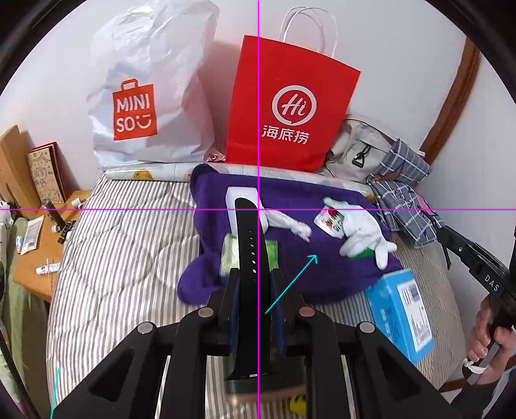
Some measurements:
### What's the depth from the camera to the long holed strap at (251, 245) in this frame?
approx. 0.137 metres

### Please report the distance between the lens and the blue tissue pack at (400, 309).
approx. 0.210 metres

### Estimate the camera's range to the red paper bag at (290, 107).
approx. 0.316 metres

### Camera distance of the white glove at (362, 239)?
approx. 0.299 metres

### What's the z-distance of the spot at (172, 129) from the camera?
approx. 0.277 metres

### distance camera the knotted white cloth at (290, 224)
approx. 0.313 metres

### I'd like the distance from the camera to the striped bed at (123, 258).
approx. 0.239 metres

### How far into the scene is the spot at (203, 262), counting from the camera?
approx. 0.228 metres

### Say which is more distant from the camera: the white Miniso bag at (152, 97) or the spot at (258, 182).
the spot at (258, 182)

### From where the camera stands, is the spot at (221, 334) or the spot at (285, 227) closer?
the spot at (221, 334)

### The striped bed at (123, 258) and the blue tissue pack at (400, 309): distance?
approx. 0.411 metres

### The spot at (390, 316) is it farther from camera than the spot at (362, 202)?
no

